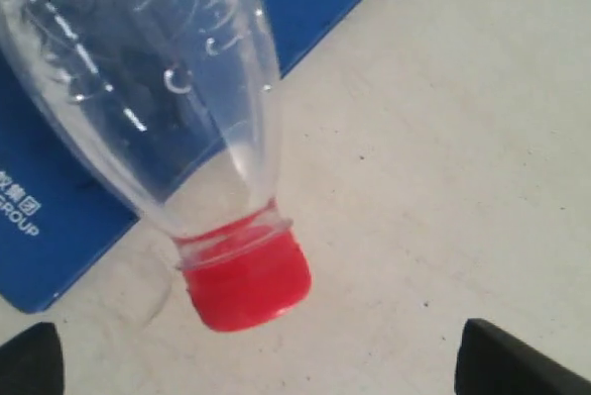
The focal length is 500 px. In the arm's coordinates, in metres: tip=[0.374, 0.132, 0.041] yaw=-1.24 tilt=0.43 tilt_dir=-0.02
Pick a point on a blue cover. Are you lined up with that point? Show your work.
Blue cover: at (31, 221)
Spot straight below the gripper: (239, 320)
Gap right in the image ≈ -0.063 m
Gap up in the image ≈ 0.031 m
Image right, in the arm's axes = (cos(yaw), sin(yaw)) = (cos(-1.24), sin(-1.24)) = (0.325, -0.946)
Image up, in the arm's axes = (-sin(yaw), cos(yaw)) = (0.946, 0.325)
Move = gap right · image right + gap up · image up = -0.063 · (0.325, -0.946) + 0.031 · (0.946, 0.325) = (0.009, 0.070) m
New position = tip + move = (0.374, 0.132) + (0.009, 0.070) = (0.383, 0.202) m
Length of the move = √(0.009² + 0.070²) = 0.071 m
Lined up (within 0.02 m)? 0.071 ≥ 0.02, so no
